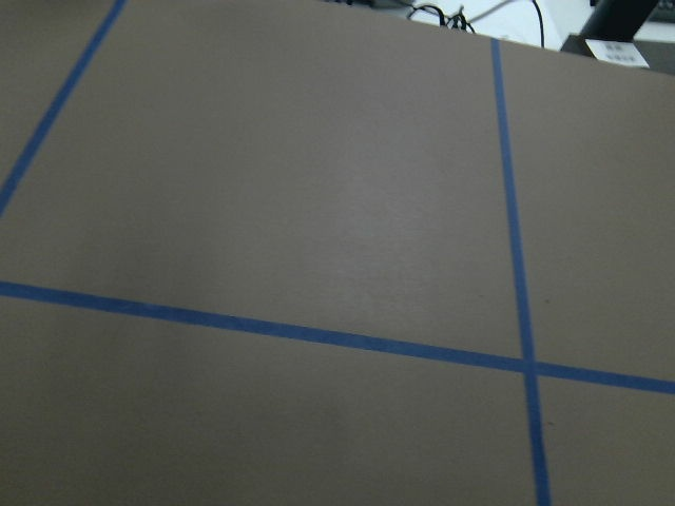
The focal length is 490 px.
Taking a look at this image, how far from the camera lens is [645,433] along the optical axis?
0.34m

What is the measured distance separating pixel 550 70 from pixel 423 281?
0.34 meters

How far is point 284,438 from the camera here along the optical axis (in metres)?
0.30

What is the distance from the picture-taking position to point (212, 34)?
1.587 feet

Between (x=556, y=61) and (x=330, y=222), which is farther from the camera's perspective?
(x=556, y=61)

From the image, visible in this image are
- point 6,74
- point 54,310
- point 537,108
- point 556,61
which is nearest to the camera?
point 54,310

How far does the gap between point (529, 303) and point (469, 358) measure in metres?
0.07

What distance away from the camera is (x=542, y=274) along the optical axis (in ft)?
1.30

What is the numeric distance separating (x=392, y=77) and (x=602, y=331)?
306mm

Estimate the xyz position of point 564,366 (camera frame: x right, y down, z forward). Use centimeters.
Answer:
(16.5, 8.4, 35.5)

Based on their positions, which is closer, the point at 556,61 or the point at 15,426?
the point at 15,426

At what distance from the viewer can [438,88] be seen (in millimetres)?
498

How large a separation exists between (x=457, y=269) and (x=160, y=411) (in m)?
0.23

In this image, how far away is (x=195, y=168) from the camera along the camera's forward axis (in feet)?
1.29

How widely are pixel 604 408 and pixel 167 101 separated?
423 millimetres

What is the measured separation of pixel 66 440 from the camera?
27.6 cm

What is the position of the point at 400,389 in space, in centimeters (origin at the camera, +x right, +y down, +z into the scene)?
(4.1, 9.2, 32.5)

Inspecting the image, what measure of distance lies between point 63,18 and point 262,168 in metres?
0.26

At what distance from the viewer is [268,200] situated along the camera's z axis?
38.8 cm

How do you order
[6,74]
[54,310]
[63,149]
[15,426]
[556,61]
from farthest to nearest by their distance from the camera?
[556,61], [6,74], [63,149], [54,310], [15,426]

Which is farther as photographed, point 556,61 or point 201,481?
point 556,61

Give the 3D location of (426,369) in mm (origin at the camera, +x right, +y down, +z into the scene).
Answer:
(60, 81, 335)

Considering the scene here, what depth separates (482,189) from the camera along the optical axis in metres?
0.43
